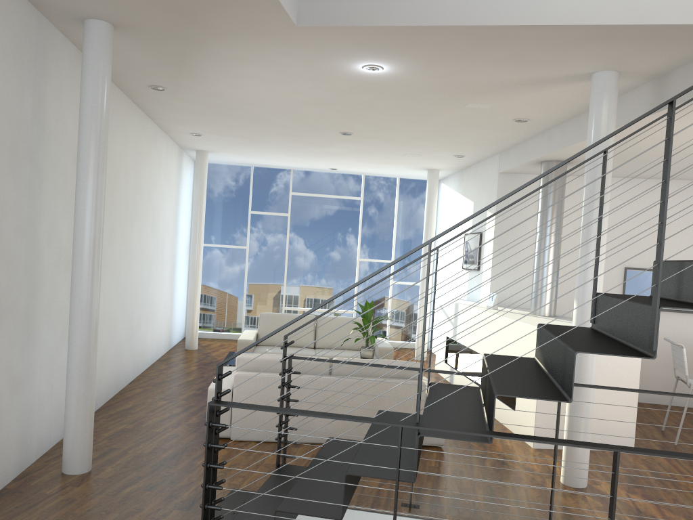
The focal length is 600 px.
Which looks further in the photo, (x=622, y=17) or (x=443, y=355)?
(x=443, y=355)

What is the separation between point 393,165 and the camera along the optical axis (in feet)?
24.3

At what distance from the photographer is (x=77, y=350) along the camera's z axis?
10.4ft

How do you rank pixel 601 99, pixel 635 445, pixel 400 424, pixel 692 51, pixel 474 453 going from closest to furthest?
pixel 400 424
pixel 692 51
pixel 601 99
pixel 474 453
pixel 635 445

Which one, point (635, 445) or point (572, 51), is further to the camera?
point (635, 445)

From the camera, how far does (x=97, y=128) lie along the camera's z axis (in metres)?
3.16

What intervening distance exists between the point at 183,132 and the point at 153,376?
2.46 meters

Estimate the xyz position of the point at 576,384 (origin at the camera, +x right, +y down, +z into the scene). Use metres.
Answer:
(1.11, 0.53, 2.90)

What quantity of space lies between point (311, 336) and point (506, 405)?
254cm

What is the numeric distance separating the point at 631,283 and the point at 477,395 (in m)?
3.99

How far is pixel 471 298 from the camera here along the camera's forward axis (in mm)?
6742

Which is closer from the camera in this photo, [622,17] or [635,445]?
[622,17]

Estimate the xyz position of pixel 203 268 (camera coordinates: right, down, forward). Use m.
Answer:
(-1.98, -0.10, 8.28)

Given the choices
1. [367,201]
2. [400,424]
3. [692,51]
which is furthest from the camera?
[367,201]

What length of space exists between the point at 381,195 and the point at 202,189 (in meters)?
2.57

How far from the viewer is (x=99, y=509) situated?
2.81 m

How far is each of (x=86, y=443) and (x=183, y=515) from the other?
0.80 m

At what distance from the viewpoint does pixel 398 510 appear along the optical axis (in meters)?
3.02

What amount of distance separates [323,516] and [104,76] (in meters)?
2.47

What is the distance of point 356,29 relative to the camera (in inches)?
119

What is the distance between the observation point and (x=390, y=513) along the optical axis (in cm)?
301

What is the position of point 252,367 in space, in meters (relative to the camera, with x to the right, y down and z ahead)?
(-0.63, 0.61, 4.01)

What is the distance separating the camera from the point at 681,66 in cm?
326
